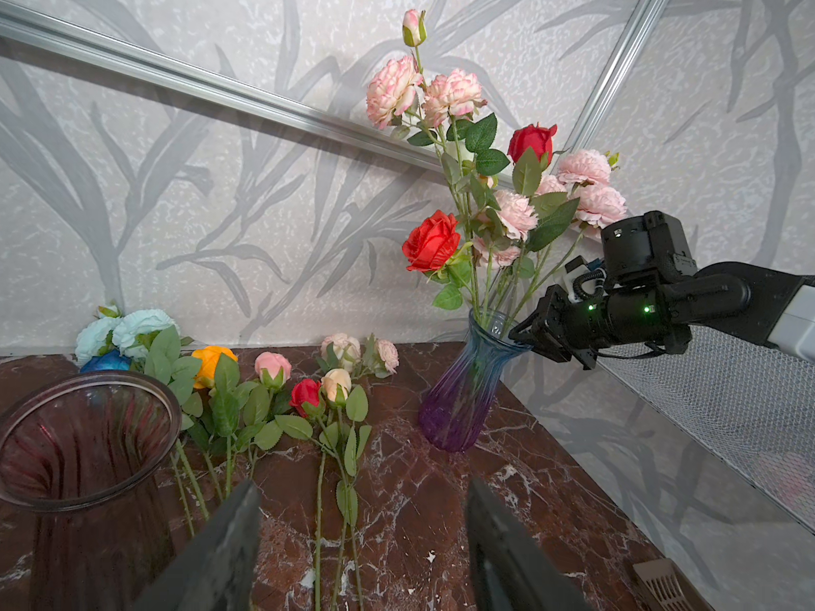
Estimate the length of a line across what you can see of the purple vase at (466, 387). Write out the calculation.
Physical span ≈ 22.4 cm
Opposite edges: (433, 444), (504, 324)
Span in the image = √((504 - 433)² + (444 - 324)²) = 139 px
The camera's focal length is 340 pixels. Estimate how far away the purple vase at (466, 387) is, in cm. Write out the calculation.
Distance = focal length · physical span / span in the image = 340 · 22.4 / 139 = 54.8 cm
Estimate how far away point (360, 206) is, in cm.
62.7
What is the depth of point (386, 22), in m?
0.49
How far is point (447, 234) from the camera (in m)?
0.40
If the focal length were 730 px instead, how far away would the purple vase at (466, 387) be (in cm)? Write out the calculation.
Distance = focal length · physical span / span in the image = 730 · 22.4 / 139 = 117.6 cm
